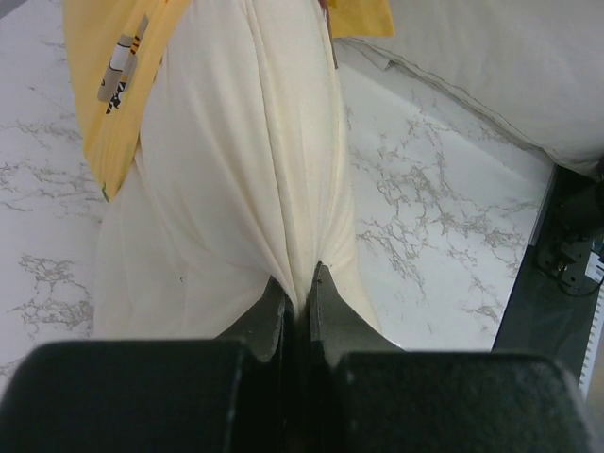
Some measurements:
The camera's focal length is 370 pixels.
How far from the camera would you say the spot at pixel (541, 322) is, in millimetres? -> 457 mm.
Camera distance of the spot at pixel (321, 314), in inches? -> 3.5 in.
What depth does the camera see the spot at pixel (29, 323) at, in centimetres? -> 34.3 cm.
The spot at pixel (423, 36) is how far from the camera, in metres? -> 0.452 m.
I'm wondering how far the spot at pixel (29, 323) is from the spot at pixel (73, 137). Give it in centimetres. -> 20.1 cm.
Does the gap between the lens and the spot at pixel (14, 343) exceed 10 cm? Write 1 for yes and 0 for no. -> 1
